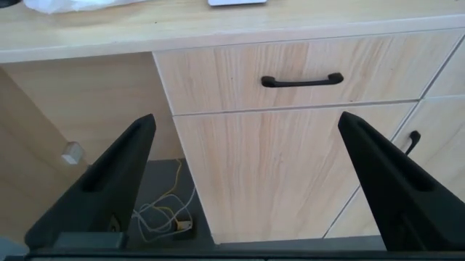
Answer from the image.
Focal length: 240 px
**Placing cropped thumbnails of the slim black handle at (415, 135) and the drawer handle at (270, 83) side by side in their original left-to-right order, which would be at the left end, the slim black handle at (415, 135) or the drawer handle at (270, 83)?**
the drawer handle

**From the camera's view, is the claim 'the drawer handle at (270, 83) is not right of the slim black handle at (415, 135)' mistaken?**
no

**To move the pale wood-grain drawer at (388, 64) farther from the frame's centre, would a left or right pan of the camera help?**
left

